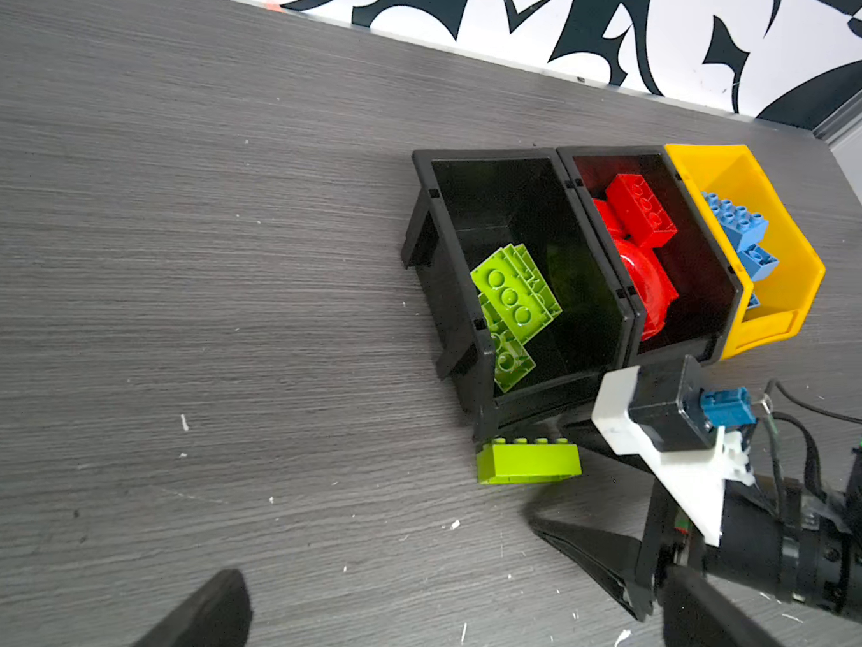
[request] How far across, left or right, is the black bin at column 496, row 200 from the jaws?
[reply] 4.3 centimetres to the right, roughly.
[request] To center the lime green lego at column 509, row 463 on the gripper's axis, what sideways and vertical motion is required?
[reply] Shift 4.1 centimetres to the right and 9.5 centimetres down.
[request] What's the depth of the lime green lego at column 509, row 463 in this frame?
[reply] It's roughly 27.5 centimetres from the lens.
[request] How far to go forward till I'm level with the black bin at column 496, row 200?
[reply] That'd be 30.8 centimetres.
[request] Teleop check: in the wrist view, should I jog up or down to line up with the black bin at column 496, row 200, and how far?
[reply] Target offset 3.4 centimetres up.
